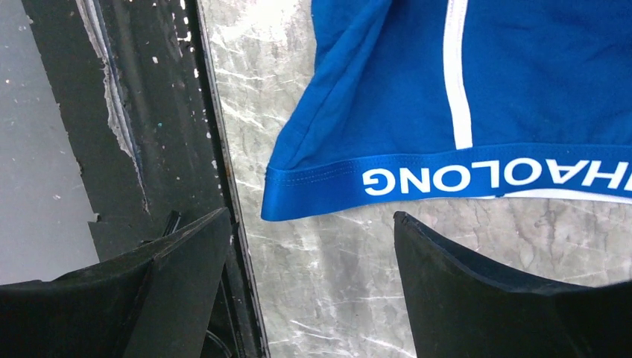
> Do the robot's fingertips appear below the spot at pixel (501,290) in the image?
no
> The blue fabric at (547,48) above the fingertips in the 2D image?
yes
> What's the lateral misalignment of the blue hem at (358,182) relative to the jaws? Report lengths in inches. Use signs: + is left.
-1.1
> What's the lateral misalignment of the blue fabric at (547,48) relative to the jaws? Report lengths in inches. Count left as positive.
-4.8
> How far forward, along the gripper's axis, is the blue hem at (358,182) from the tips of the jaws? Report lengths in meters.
0.046
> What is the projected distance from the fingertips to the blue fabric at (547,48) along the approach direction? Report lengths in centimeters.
7.5
